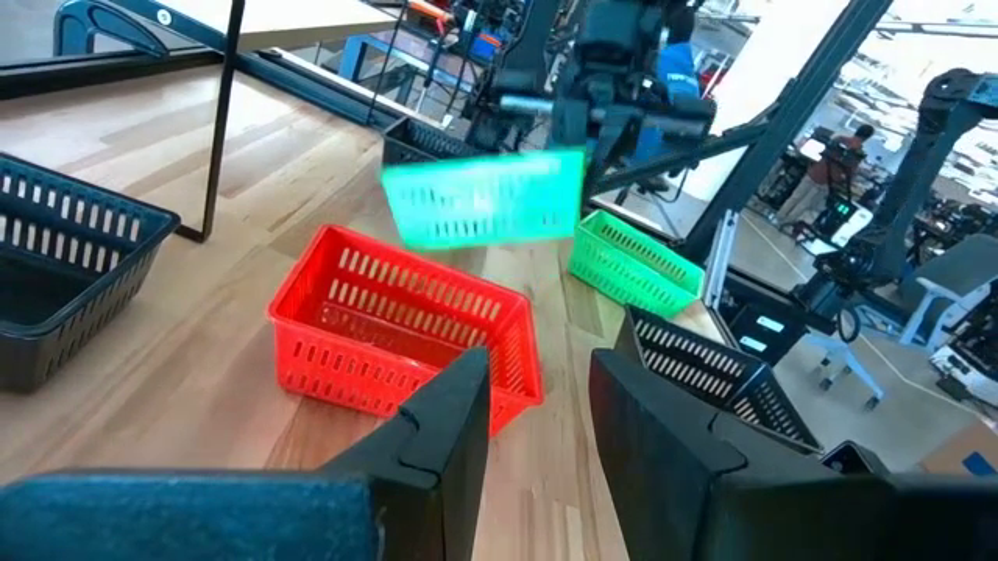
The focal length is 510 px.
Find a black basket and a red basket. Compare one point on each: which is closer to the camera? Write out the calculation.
Black basket: at (729, 379), depth ≈ 48.0 cm
Red basket: at (379, 314), depth ≈ 37.2 cm
Comparison: 37.2 < 48.0
Closer to the camera: red basket
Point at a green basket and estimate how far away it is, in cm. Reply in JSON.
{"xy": [621, 262], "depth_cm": 56.0}
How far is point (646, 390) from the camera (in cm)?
8.3
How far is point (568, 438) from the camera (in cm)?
36.0
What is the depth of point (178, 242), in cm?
35.2
